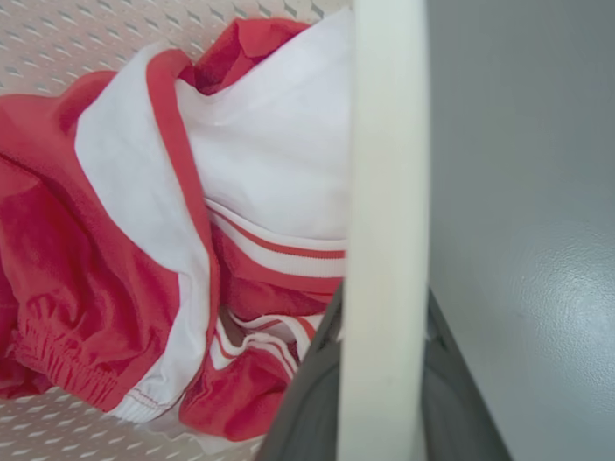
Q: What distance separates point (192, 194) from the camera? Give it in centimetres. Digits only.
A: 19.3
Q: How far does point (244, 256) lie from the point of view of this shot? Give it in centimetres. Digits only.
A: 19.9
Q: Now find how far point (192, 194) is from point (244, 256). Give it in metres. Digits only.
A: 0.035
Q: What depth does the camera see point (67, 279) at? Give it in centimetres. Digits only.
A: 19.1
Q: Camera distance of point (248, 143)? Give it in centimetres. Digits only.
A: 19.4
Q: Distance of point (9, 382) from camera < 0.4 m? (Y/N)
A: Y
